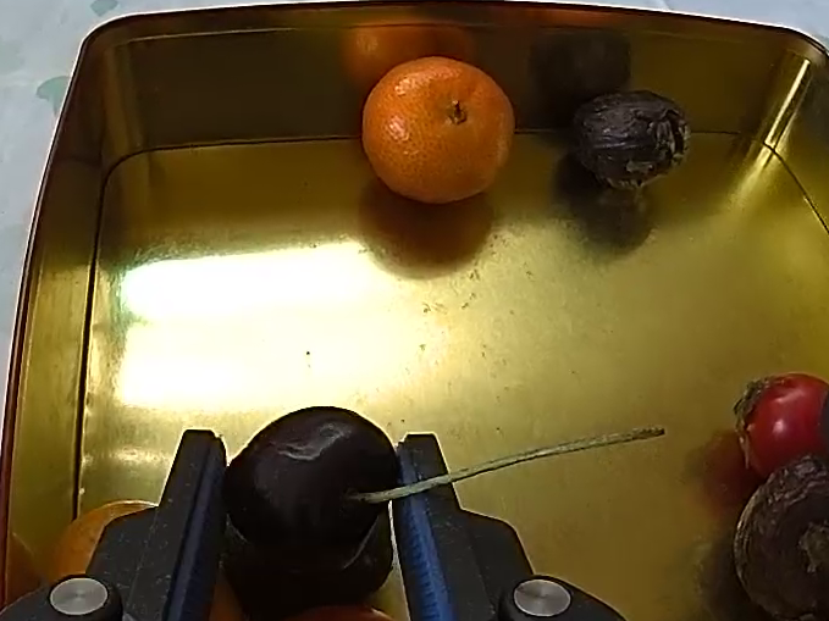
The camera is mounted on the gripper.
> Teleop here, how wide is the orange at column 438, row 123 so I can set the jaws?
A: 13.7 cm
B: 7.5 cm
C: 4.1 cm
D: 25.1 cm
C
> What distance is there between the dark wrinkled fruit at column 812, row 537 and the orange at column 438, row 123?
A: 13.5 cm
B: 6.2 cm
A
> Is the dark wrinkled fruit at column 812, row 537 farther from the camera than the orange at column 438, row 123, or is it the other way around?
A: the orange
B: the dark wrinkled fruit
A
